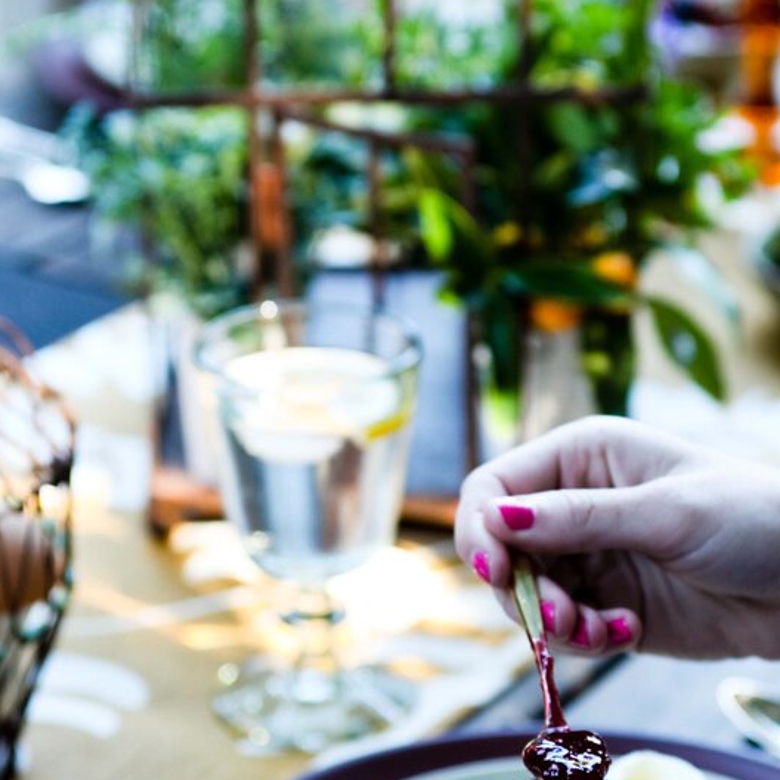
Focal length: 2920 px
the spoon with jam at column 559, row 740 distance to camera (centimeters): 86.7
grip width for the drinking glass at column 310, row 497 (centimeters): 6.8
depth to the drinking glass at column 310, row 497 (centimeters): 110.4
